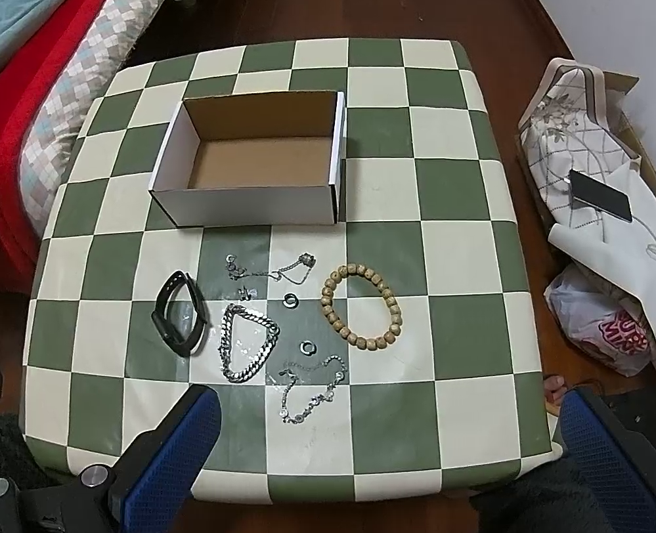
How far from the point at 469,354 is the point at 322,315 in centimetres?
13.6

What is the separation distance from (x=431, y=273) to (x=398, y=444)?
0.159 metres

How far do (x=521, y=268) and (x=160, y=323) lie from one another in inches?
13.76

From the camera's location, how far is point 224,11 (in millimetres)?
1257

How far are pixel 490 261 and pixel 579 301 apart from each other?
449 mm

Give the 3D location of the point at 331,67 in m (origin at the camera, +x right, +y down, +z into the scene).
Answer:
(-0.002, -0.260, 0.487)

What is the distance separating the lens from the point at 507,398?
1.050 feet

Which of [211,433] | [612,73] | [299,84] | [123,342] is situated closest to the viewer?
[211,433]

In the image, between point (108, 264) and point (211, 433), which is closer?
point (211, 433)

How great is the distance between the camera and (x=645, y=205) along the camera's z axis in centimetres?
63.2

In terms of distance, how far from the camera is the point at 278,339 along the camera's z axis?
1.173 ft

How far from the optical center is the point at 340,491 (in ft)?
0.998

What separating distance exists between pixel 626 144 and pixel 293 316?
863mm

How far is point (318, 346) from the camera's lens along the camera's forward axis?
0.353 meters

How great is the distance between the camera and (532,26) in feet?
3.826

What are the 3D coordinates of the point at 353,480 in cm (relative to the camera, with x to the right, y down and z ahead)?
(1.6, 17.9, 30.6)

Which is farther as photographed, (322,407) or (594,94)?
(594,94)

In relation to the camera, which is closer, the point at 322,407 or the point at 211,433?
the point at 211,433

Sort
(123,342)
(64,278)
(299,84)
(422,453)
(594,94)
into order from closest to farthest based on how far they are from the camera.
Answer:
(422,453), (123,342), (64,278), (299,84), (594,94)

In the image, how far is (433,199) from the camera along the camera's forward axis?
400 millimetres

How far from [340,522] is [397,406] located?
485 mm

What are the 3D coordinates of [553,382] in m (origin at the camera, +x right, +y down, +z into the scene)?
(0.447, 0.236, 0.699)

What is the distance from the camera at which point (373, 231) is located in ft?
1.283
